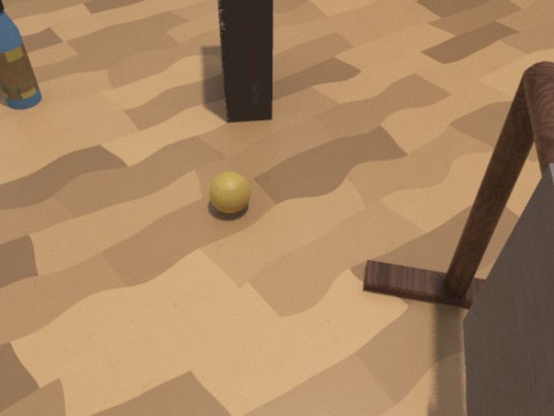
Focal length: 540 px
For the ball at (229, 192) and the bottle at (7, 55), whose distance to the camera is larger?
[A] the bottle
[B] the ball
Answer:
[A]
Calculate the distance from the bottle at (7, 55) to the ball at (229, 192).
[A] 34.0 centimetres
[B] 103.9 centimetres
[C] 19.5 centimetres
[D] 59.5 centimetres
Answer:
[A]
From where this photo was taken, how far away is the point at (509, 263)?
[A] 29.5 centimetres
[B] 19.3 centimetres
Answer:
[A]
what is distance of the point at (500, 184) to the camera
[A] 21.7 centimetres
[B] 38.9 centimetres
Answer:
[B]
